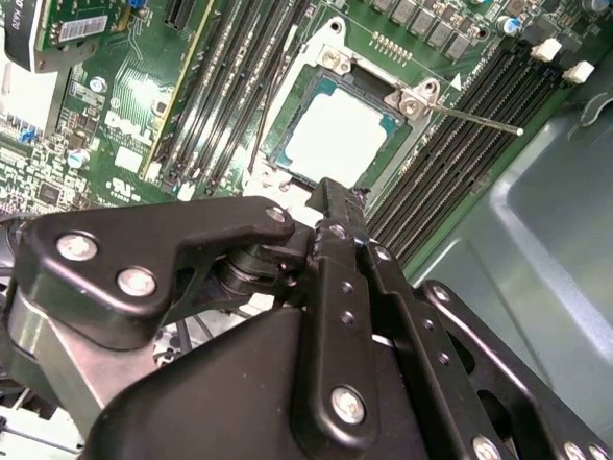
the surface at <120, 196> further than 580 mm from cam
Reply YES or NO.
NO.

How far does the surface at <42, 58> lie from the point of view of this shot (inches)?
That's 5.8 in.

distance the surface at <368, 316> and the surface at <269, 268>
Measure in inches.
Roughly 1.3 in.

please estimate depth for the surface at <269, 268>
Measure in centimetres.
Estimated at 11.1 cm.

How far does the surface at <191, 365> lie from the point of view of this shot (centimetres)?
Somewhere near 6.5 cm.

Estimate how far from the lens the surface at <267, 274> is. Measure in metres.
About 0.111 m from the camera.

